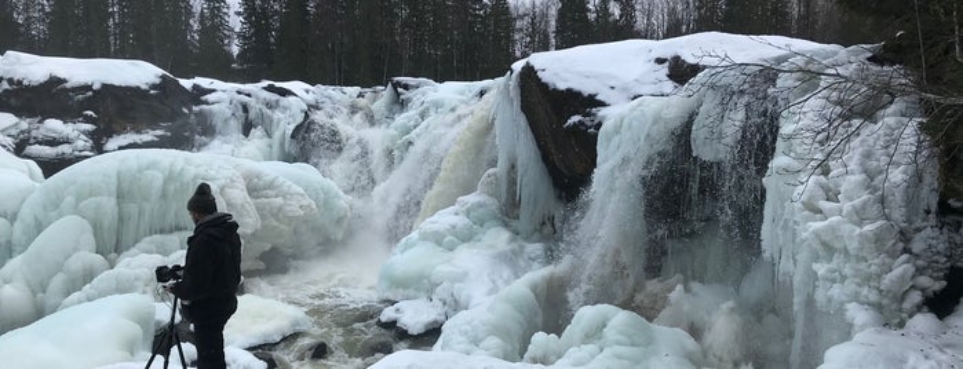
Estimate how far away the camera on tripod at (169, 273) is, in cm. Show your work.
Edge pixels: (155, 274), (182, 272)
Physical size ~ 15.6 cm
Size in pixels = sqrt((182 - 155)**2 + (274 - 272)**2) = 27 px
Focal length ~ 640 px
Depth = focal length * physical size / size in pixels = 640 * 15.6 / 27 = 369.8 cm
